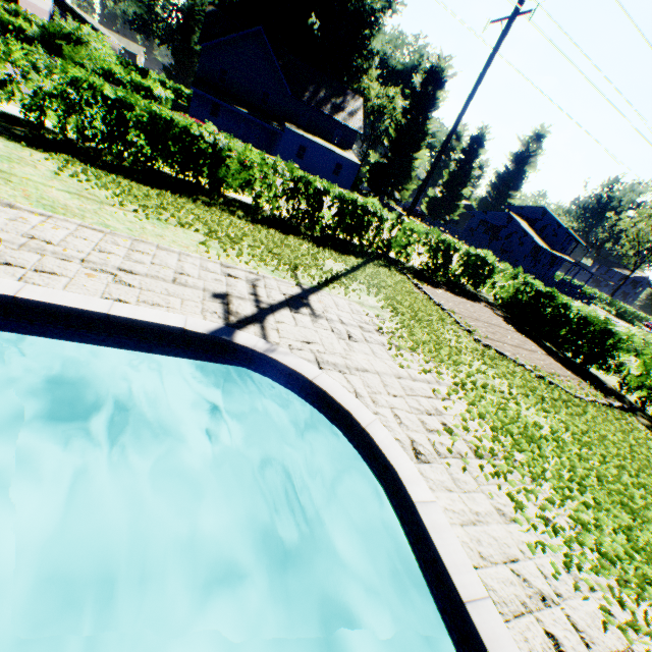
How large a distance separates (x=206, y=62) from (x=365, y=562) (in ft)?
155

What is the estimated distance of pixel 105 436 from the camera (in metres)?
4.82

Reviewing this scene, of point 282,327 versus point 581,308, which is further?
point 581,308

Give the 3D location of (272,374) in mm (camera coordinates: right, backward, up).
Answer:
(-754, -4598, -682)

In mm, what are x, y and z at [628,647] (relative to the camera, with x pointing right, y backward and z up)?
(2749, -2967, -2925)

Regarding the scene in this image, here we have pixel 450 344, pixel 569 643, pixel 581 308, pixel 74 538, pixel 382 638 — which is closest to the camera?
pixel 569 643

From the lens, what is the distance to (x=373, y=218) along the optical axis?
13.2 meters

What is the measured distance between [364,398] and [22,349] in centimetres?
420

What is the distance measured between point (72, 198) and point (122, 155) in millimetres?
3900

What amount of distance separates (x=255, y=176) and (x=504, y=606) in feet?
39.4

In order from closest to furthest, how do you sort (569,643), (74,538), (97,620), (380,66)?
(569,643) < (97,620) < (74,538) < (380,66)

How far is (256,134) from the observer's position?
40875 mm

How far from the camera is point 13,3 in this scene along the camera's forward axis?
39469 mm

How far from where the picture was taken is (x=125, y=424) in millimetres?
4797

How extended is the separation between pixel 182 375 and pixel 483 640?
13.8 ft

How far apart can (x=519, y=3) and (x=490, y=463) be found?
1512 centimetres

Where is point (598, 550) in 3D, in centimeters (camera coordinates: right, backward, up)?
(323, -386, -266)

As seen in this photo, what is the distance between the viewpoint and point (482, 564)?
306 cm

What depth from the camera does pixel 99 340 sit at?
157 inches

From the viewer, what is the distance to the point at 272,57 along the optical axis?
1463 inches

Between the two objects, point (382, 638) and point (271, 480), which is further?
point (271, 480)

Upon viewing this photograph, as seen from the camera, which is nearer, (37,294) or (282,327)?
(37,294)

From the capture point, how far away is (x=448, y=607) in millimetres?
2822
